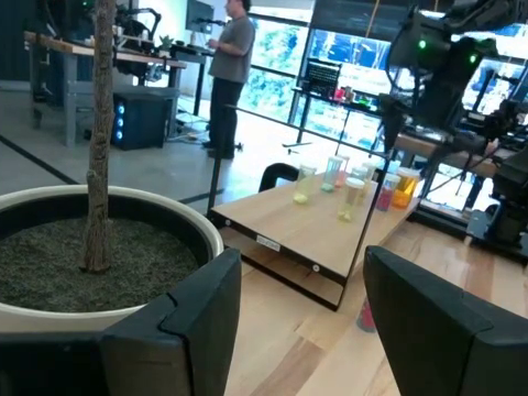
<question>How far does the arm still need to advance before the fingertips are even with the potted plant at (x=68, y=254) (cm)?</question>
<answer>7.3 cm.</answer>
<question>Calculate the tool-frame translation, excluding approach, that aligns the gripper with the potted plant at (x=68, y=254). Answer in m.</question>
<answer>0.119 m to the left, 0.037 m down.</answer>
